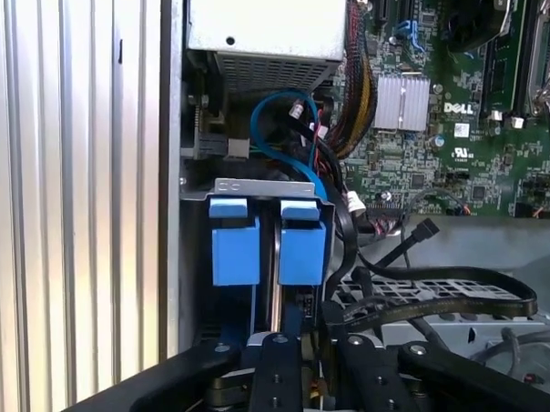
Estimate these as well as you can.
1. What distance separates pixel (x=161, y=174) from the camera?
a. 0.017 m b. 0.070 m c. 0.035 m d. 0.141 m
d
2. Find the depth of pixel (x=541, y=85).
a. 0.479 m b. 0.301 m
b
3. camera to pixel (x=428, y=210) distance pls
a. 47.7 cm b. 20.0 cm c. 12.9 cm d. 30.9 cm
d
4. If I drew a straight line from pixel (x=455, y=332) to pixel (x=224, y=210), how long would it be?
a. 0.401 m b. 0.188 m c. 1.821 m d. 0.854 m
b
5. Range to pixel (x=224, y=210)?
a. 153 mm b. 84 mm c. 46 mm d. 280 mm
a
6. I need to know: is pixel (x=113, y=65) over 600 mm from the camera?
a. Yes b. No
b
